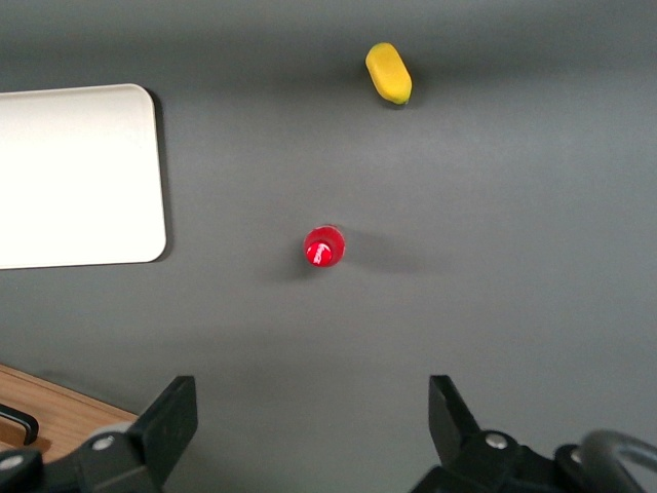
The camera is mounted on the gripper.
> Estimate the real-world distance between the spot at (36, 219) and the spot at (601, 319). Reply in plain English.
Going straight from the spot at (36, 219) to the spot at (601, 319) covers 0.891m.
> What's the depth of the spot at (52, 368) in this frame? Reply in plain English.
The camera depth at the spot at (52, 368) is 0.639m.
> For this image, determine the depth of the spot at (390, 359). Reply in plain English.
The camera depth at the spot at (390, 359) is 0.617m.
